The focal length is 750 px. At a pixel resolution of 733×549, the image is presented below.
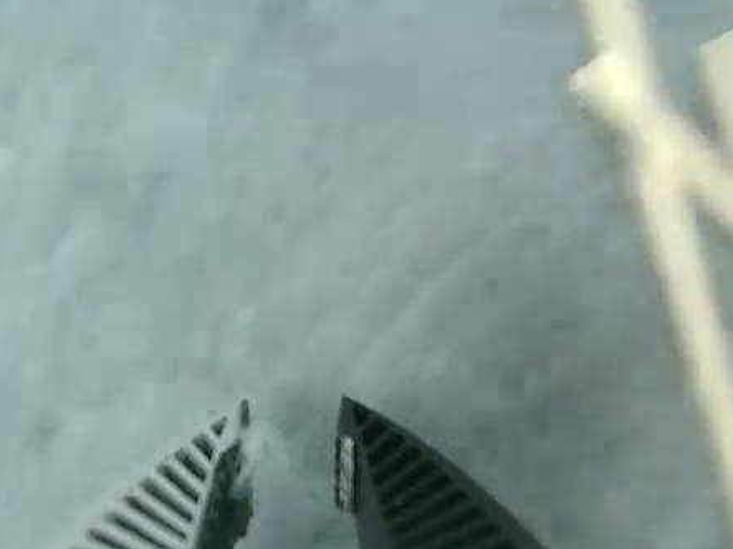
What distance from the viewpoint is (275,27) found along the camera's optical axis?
175mm

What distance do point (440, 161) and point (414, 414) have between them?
0.195ft

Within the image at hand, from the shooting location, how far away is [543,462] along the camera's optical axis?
0.562 ft

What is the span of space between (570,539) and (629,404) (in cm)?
3.4

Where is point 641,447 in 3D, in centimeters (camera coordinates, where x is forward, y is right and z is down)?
(17.7, 6.3, 4.0)

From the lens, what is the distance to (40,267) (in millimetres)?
154

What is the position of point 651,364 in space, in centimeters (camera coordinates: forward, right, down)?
(18.2, 6.7, 2.1)

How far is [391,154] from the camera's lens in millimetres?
176

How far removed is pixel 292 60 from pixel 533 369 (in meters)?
0.09

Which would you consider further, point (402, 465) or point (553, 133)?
point (553, 133)

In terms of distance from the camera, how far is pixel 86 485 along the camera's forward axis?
0.15 m

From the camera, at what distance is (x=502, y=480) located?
168 mm

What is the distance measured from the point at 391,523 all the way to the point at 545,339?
8.7 cm

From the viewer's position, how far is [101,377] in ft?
0.50

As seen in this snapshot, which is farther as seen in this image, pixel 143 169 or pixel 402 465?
pixel 143 169

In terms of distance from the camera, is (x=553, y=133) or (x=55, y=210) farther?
(x=553, y=133)

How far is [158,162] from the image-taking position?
163mm

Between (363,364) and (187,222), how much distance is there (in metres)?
0.05

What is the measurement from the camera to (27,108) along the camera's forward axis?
0.522 feet

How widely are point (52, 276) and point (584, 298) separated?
0.397 ft

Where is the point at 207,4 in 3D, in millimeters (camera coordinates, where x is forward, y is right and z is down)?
(172, -37, -62)

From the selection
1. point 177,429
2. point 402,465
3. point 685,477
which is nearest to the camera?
point 402,465

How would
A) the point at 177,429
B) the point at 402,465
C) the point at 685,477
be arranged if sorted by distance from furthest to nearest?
the point at 685,477 > the point at 177,429 > the point at 402,465
